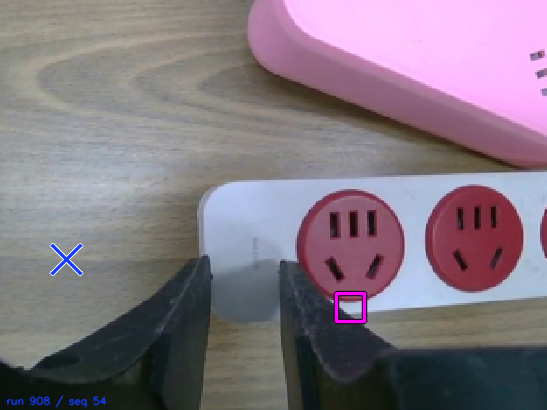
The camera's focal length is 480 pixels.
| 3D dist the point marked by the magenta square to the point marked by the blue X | 101 millimeters |
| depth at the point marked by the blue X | 168 millimeters |
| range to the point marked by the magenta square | 158 millimeters |
